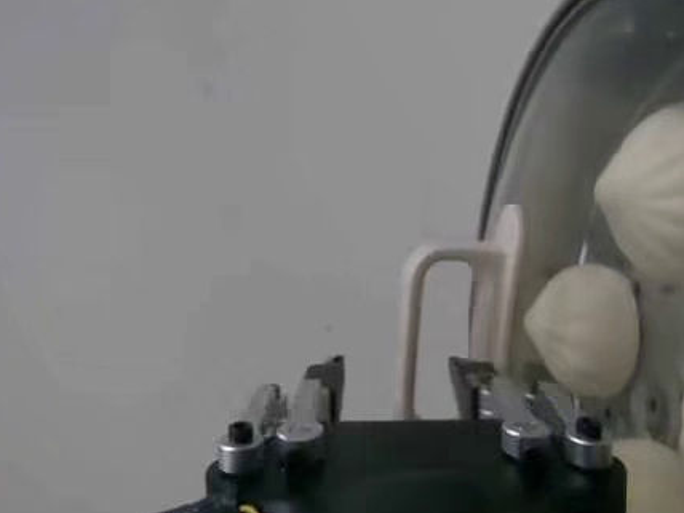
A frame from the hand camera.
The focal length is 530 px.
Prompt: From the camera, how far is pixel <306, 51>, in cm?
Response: 50.8 centimetres from the camera.

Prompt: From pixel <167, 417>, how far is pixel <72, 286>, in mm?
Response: approx 160 millimetres

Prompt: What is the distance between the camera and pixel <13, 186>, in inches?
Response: That's 20.6 inches.

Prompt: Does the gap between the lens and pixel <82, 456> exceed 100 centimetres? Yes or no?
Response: no

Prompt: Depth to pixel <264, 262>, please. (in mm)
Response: 528 millimetres or so.

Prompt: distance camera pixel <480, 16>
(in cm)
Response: 50.3 centimetres, roughly.

